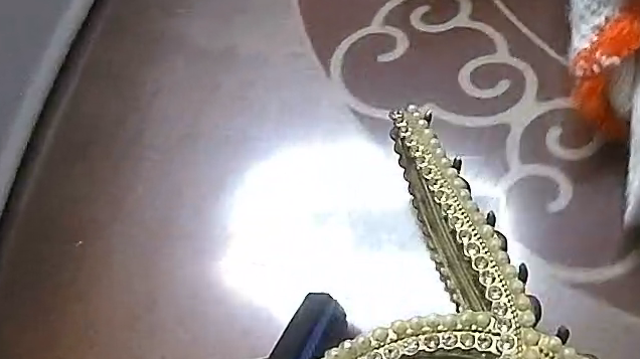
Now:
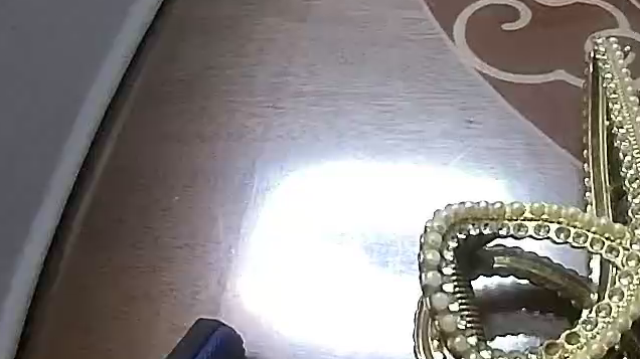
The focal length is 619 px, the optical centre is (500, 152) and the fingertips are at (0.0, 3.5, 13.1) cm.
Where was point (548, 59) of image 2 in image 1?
[421, 92]
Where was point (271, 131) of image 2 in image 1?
[162, 182]
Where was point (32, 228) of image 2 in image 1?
out of view
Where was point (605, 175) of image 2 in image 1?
[453, 256]
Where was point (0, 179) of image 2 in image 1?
out of view
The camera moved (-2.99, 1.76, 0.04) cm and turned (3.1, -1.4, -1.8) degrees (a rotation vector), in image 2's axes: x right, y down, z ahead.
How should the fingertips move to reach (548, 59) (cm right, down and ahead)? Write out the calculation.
Match in image 1: (421, 92)
Lens distortion: small
Without the rotation = (421, 92) rotated by (-3.1, 1.4, 1.8) degrees = (438, 124)
Shift in x = 438 - 548 = -110 px
Pixels from centre = 438 - 500 = -62 px
Depth = (focal length × move right - pixels from centre × move ahead) / shift = (619 × (-2.99) - (-62) × 0.04) / (-110) = (-1850.81 - (-2.48)) / (-110) = -1848.33 / (-110) = 16.8 cm
Right of the camera = (x - centre x) × depth / focal length = (548 - 500) × 16.8 / 619 = 1.3 cm
Down from the camera = (y - centre y) × depth / focal length = (59 - 152) × 16.8 / 619 = -2.5 cm
From the fingertips = (right, down, depth) - fingertips = (1.3, -2.5, 16.8) - (0.0, 3.5, 13.1) = (1.3, -6.0, 3.7) cm
Between the fingers? no
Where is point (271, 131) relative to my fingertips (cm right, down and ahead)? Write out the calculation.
Match in image 1: (162, 182)
Lens distortion: too large to triangulate
Depth by eye ≈ 15.5 cm
Right of the camera ≈ -6.0 cm
Down from the camera ≈ -0.6 cm
From the fingertips = (right, down, depth) - fingertips = (-6.0, -0.6, 15.5) - (0.0, 3.5, 13.1) = (-6.0, -4.1, 2.4) cm
Between the fingers? no
